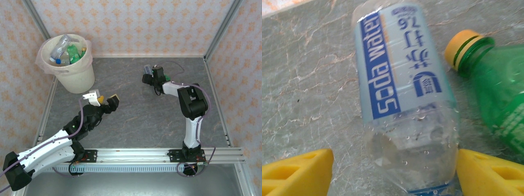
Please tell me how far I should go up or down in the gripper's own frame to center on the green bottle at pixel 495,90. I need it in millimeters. up: 38
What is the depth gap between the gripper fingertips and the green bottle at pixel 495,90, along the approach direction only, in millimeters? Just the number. 10
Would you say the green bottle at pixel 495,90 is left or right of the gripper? right
